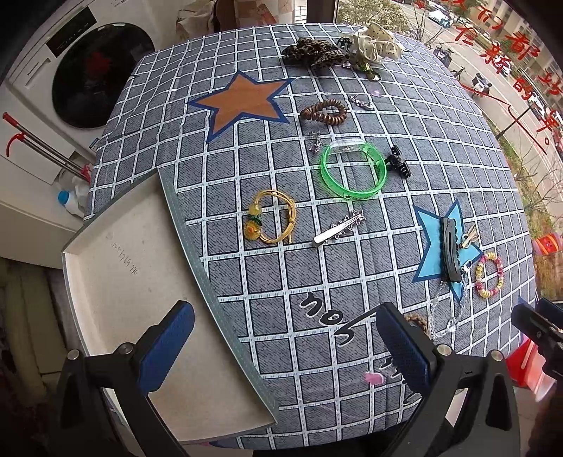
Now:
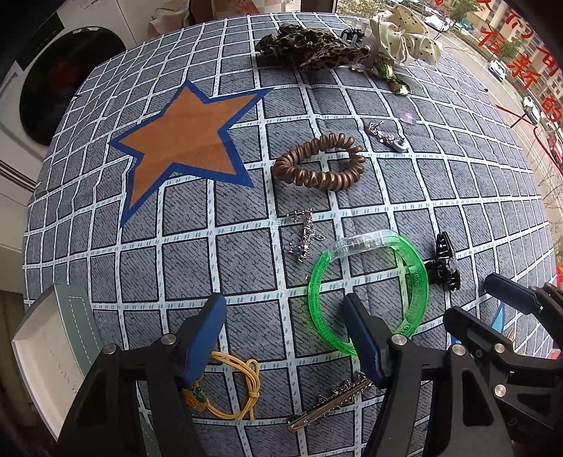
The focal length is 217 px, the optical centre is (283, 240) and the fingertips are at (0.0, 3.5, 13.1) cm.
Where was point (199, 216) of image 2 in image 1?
[260, 135]
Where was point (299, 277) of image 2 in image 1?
[315, 160]
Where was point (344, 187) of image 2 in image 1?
[336, 123]
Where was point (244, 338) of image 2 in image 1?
[286, 189]
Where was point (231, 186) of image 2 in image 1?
[277, 123]
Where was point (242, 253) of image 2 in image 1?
[285, 150]
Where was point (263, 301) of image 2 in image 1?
[297, 171]
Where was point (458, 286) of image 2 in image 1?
[410, 176]
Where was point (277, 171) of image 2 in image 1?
[302, 114]
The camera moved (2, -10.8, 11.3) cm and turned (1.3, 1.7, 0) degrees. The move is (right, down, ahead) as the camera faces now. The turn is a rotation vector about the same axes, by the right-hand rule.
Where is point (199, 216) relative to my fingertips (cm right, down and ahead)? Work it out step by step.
In image 1: (260, 135)
Lens distortion: too large to triangulate
Depth ≈ 13.5 cm
Right of the camera ≈ -5.6 cm
Down from the camera ≈ -1.5 cm
From the fingertips = (right, down, depth) − fingertips = (-5.6, -1.5, 13.5) − (0.0, 3.5, 13.1) = (-5.6, -5.0, 0.4) cm
Between the fingers? no
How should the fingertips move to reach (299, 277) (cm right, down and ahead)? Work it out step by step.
In image 1: (315, 160)
Lens distortion: small
Without the rotation = (315, 160) rotated by (-1.3, -1.7, 0) degrees = (308, 166)
Parallax in y = 166 − 277 = -111 px
Pixels from centre = 166 − 240 = -74 px
Depth = (focal length × move down − pixels from centre × move ahead) / parallax = (217 × (-10.8) − (-74) × 11.3) / (-111) = (-2343.6 − (-836.2)) / (-111) = -1507.4 / (-111) = 13.6 cm
Right of the camera = (x − centre x) × depth / focal length = (299 − 283) × 13.6 / 217 = 1.0 cm
Down from the camera = (y − centre y) × depth / focal length = (277 − 240) × 13.6 / 217 = 2.3 cm
From the fingertips = (right, down, depth) − fingertips = (1.0, 2.3, 13.6) − (0.0, 3.5, 13.1) = (1.0, -1.2, 0.5) cm
Between the fingers? maybe
